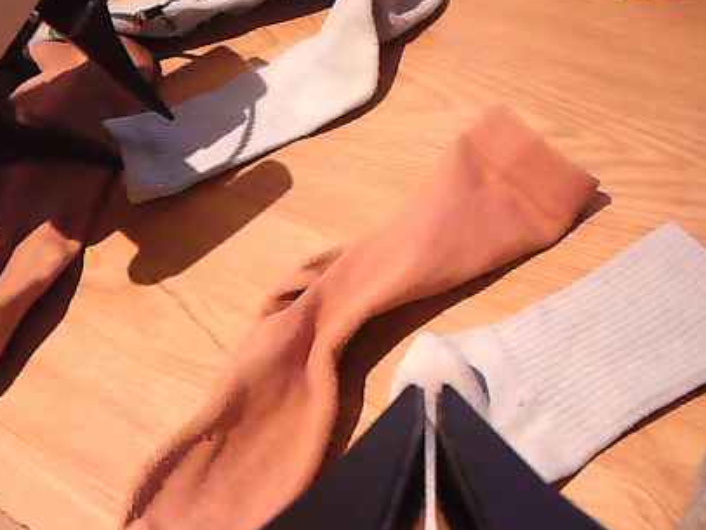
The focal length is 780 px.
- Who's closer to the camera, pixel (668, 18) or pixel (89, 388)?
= pixel (89, 388)
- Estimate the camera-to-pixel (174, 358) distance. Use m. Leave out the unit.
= 0.367
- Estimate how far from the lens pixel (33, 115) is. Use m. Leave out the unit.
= 0.447
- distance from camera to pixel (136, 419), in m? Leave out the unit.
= 0.352
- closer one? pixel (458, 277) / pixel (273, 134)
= pixel (458, 277)
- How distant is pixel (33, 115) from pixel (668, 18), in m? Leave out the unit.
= 0.357
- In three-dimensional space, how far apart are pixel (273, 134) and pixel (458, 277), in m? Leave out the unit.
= 0.150
